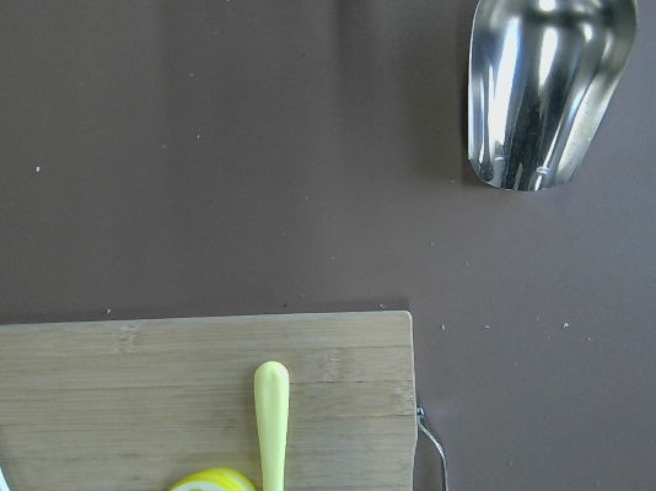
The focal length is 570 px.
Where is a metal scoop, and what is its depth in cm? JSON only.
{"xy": [554, 16], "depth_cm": 35.7}
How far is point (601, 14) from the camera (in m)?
0.347
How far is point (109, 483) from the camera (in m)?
0.370
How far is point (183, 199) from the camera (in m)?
0.389
